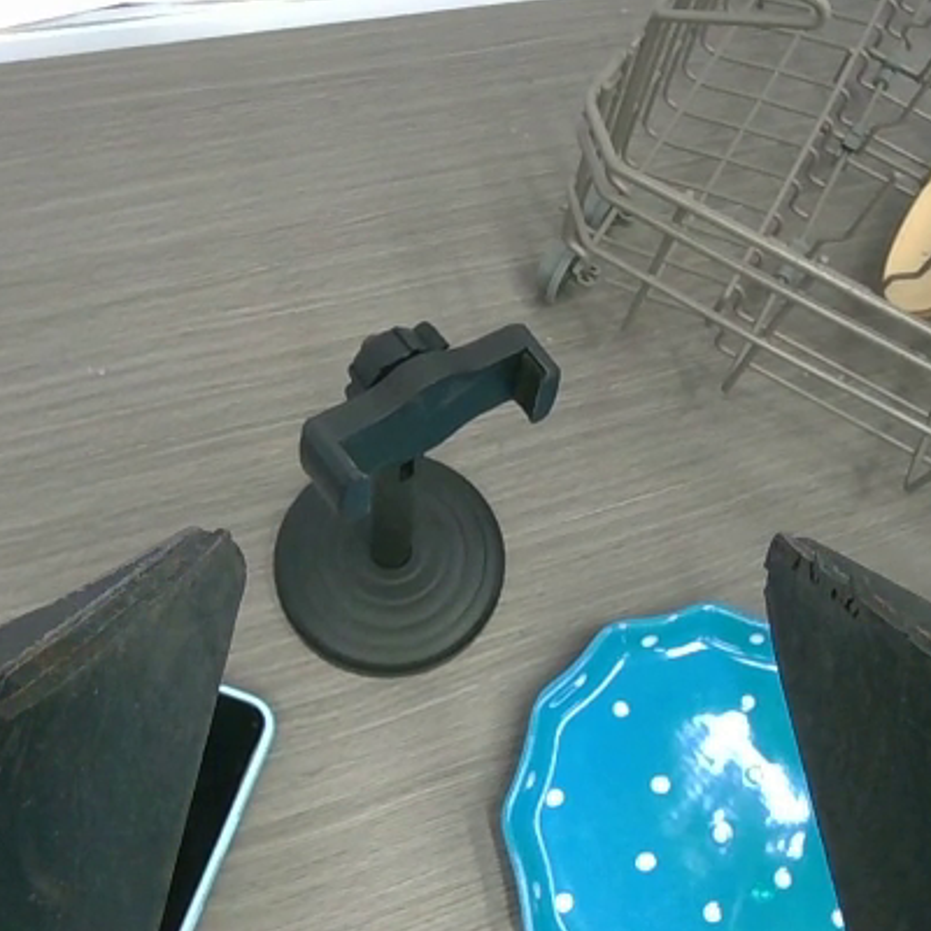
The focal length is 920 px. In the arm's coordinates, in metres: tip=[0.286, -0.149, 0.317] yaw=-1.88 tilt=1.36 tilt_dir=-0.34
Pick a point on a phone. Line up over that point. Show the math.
Phone: at (243, 729)
Where the gripper would land: (420, 784)
Error right in the image ≈ -0.079 m
Error up in the image ≈ 0.020 m
Image right, in the arm's axes = (cos(yaw), sin(yaw)) = (cos(-1.88), sin(-1.88)) = (-0.304, -0.953)
Image up, in the arm's axes = (-sin(yaw), cos(yaw)) = (0.953, -0.304)
Move = error right × image right + error up × image up = -0.079 × (-0.304, -0.953) + 0.020 × (0.953, -0.304) = (0.043, 0.069) m
Goal = tip + move = (0.286, -0.149) + (0.043, 0.069) = (0.329, -0.080) m
Distance to move = √(0.043² + 0.069²) = 0.081 m
Already lined up (within 0.02 m)? 0.081 ≥ 0.02, so no
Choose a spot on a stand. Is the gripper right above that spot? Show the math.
Stand: at (387, 543)
Where the gripper would land: (420, 784)
Error right in the image ≈ -0.020 m
Error up in the image ≈ 0.099 m
Image right, in the arm's axes = (cos(yaw), sin(yaw)) = (cos(-1.88), sin(-1.88)) = (-0.304, -0.953)
Image up, in the arm's axes = (-sin(yaw), cos(yaw)) = (0.953, -0.304)
Move = error right × image right + error up × image up = -0.020 × (-0.304, -0.953) + 0.099 × (0.953, -0.304) = (0.100, -0.011) m
Goal = tip + move = (0.286, -0.149) + (0.100, -0.011) = (0.386, -0.160) m
Distance to move = √(0.100² + (-0.011)²) = 0.101 m
Lined up (within 0.02 m)? 0.101 ≥ 0.02, so no
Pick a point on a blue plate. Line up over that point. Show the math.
Blue plate: at (662, 834)
Where the gripper would land: (420, 784)
Error right in the image ≈ 0.110 m
Error up in the image ≈ -0.022 m
Image right, in the arm's axes = (cos(yaw), sin(yaw)) = (cos(-1.88), sin(-1.88)) = (-0.304, -0.953)
Image up, in the arm's axes = (-sin(yaw), cos(yaw)) = (0.953, -0.304)
Move = error right × image right + error up × image up = 0.110 × (-0.304, -0.953) + (-0.022) × (0.953, -0.304) = (-0.054, -0.098) m
Goal = tip + move = (0.286, -0.149) + (-0.054, -0.098) = (0.232, -0.247) m
Distance to move = √((-0.054)² + (-0.098)²) = 0.112 m
Already lined up (within 0.02 m)? 0.112 ≥ 0.02, so no
